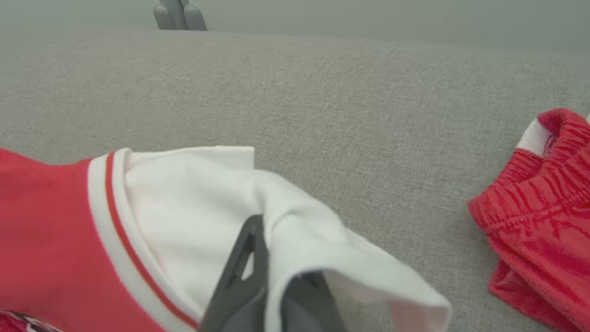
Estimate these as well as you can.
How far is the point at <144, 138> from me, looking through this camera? about 29.0 cm
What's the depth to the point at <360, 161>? about 24.4 cm
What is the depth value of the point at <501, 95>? about 27.6 cm
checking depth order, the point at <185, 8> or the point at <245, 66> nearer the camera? the point at <245, 66>
